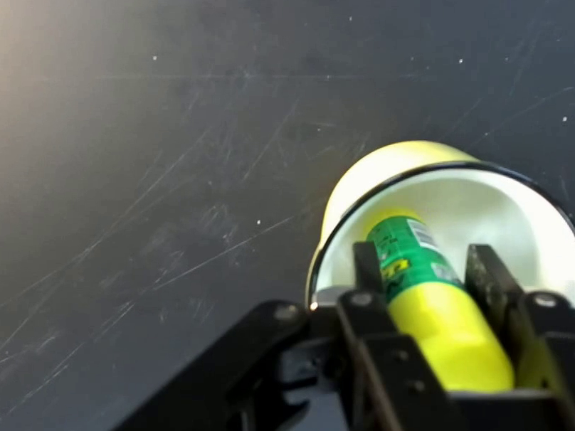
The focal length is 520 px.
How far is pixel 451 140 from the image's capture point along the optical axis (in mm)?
242

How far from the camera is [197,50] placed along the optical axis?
0.240 meters

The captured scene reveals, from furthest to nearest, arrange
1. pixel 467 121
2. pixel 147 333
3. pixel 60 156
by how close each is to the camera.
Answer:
pixel 147 333 > pixel 60 156 > pixel 467 121

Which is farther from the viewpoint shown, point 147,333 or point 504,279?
point 147,333

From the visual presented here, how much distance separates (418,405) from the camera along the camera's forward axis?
8.2 centimetres

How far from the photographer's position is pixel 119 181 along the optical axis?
261 mm

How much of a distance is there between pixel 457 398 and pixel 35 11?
0.784ft

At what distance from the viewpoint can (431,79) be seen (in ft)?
0.770

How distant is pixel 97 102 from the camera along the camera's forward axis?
9.87 inches

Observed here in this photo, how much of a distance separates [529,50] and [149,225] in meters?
0.198

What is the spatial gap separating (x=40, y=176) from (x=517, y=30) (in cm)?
23.3

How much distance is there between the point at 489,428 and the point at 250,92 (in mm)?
190

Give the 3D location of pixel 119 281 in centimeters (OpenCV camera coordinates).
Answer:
(-8.6, 3.4, 27.7)

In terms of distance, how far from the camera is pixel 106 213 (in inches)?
10.48

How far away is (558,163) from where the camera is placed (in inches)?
9.45

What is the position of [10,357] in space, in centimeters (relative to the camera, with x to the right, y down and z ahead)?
(-14.8, 7.7, 29.4)

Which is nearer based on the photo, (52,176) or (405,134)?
(405,134)

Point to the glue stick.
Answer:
[438, 302]
